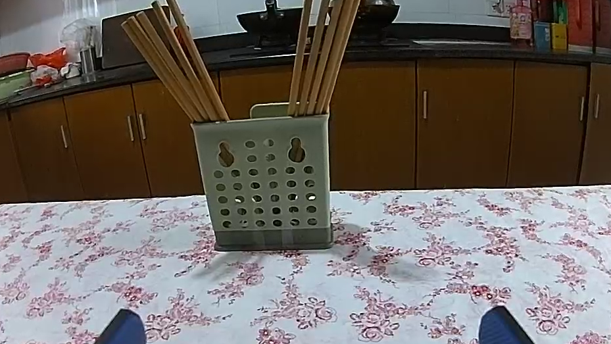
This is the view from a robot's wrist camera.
- depth to the chopstick seen at (302,44): 32.2 cm.
- 3D dist the chopstick seen at (302,44) to the pale grey slatted utensil holder seen at (269,201): 16.2 cm.
- the pale grey slatted utensil holder seen at (269,201) physical width: 12.7 cm.
